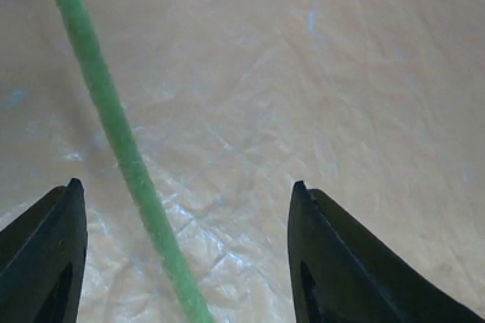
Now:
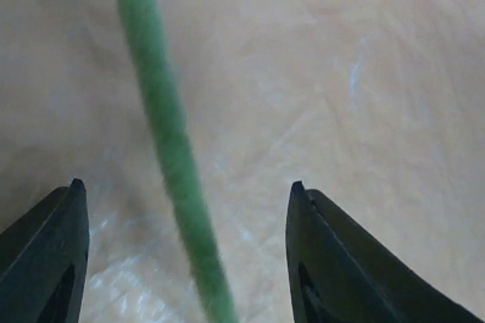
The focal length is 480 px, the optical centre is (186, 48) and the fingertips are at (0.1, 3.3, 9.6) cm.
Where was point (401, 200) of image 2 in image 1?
[376, 123]
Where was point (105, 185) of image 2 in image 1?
[101, 106]
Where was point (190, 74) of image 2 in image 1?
[166, 25]
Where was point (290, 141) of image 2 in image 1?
[257, 73]
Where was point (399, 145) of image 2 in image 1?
[367, 77]
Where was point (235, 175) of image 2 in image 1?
[212, 100]
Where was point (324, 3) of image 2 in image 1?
out of view
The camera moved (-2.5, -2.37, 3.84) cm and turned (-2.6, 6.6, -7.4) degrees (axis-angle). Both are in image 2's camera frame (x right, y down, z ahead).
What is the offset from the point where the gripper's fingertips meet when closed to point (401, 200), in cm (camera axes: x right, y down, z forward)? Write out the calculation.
In image 1: (376, 123)
Lens distortion: small
With the camera's turn undone = (376, 123) rotated by (2.6, -6.6, 7.4) degrees = (304, 118)
Shift in x = 304 − 401 = -97 px
Pixels from centre = 304 − 186 = 118 px
Depth = (focal length × move right − pixels from centre × move ahead) / shift = (480 × (-2.5) − 118 × 3.84) / (-97) = (-1200 − 453.12) / (-97) = -1653.12 / (-97) = 17.0 cm
Right of the camera = (x − centre x) × depth / focal length = (401 − 186) × 17.0 / 480 = 7.6 cm
Down from the camera = (y − centre y) × depth / focal length = (200 − 48) × 17.0 / 480 = 5.4 cm
From the fingertips = (right, down, depth) − fingertips = (7.6, 5.4, 17.0) − (0.1, 3.3, 9.6) = (7.5, 2.1, 7.4) cm
Between the fingers? no
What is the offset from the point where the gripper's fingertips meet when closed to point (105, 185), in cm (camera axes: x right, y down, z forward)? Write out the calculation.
In image 1: (101, 106)
Lens distortion: small
With the camera's turn undone = (101, 106) rotated by (2.6, -6.6, 7.4) degrees = (38, 70)
Shift in y = 70 − 185 = -115 px
Pixels from centre = 70 − 48 = 22 px
Depth = (focal length × move down − pixels from centre × move ahead) / shift = (480 × (-2.37) − 22 × 3.84) / (-115) = (-1137.6 − 84.48) / (-115) = -1222.08 / (-115) = 10.6 cm
Right of the camera = (x − centre x) × depth / focal length = (105 − 186) × 10.6 / 480 = -1.8 cm
Down from the camera = (y − centre y) × depth / focal length = (185 − 48) × 10.6 / 480 = 3.0 cm
From the fingertips = (right, down, depth) − fingertips = (-1.8, 3.0, 10.6) − (0.1, 3.3, 9.6) = (-1.9, -0.3, 1.0) cm
Between the fingers? maybe
